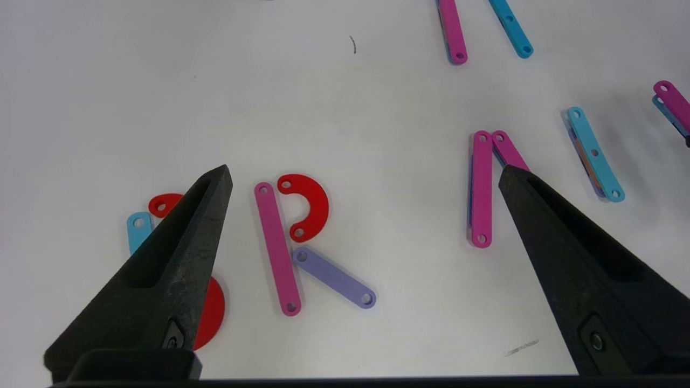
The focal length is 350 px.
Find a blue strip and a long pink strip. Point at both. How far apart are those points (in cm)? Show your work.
Blue strip: at (614, 194), depth ~ 37.9 cm
Long pink strip: at (482, 136), depth ~ 38.6 cm
Offset in the image plane ~ 15.7 cm
Depth offset = 38.6 - 37.9 = 0.7 cm
Total distance = sqrt(offset in the image plane**2 + depth offset**2) = sqrt(15.7**2 + 0.7**2) = 15.7 cm
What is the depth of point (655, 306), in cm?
6.9
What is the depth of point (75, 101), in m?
0.361
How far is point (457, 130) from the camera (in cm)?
39.4
